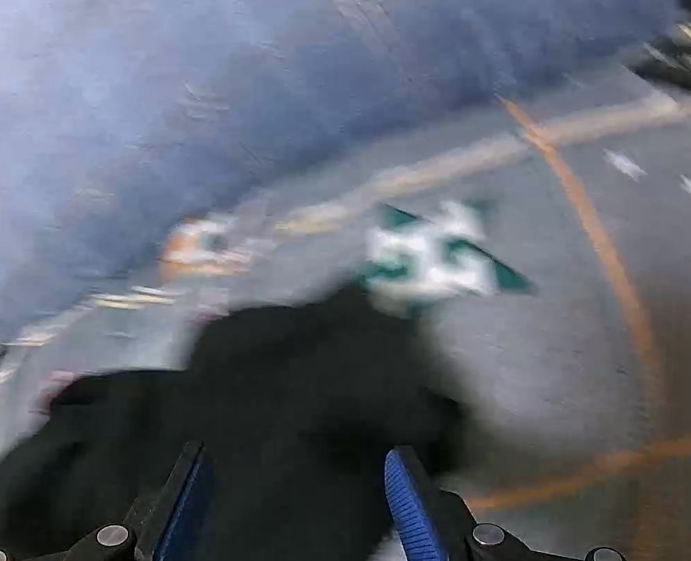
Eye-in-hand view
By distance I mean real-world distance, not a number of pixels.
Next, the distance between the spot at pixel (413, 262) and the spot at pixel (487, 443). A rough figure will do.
Somewhere around 111 mm.

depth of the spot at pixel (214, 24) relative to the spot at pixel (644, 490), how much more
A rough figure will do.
by 177 mm

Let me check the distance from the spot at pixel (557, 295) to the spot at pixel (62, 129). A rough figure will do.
About 451 mm.

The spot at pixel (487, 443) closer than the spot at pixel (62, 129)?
Yep.

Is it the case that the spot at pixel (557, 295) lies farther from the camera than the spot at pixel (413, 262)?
Nope.

